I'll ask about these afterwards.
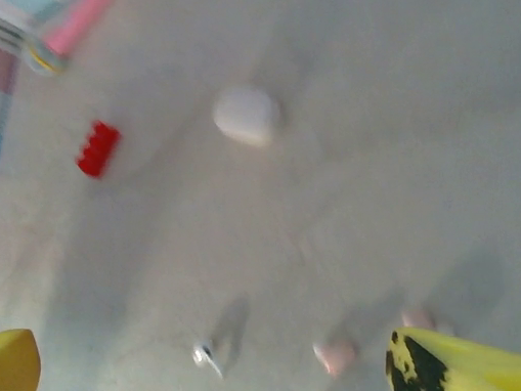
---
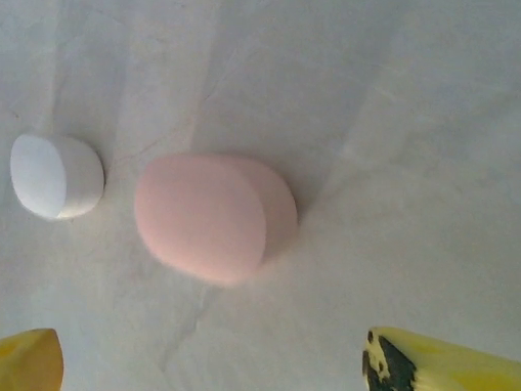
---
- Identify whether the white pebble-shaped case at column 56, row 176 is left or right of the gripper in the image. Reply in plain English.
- To line up with the white pebble-shaped case at column 56, row 176, the gripper must shift left.
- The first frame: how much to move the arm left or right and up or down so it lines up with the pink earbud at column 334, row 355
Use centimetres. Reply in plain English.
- To point right at the pink earbud at column 334, row 355, I need to shift 8 cm to the right and 14 cm down.
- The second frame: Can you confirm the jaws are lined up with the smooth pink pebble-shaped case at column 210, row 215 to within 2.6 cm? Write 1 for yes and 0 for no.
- 1
